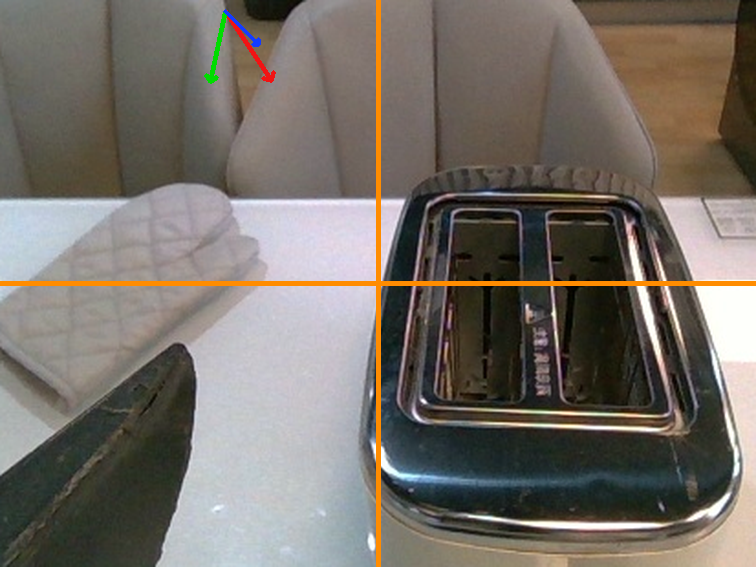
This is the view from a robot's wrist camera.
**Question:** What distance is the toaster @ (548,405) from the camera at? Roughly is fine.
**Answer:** 302 mm

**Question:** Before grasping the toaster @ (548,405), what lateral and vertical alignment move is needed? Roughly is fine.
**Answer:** 39 mm right, then 151 mm down

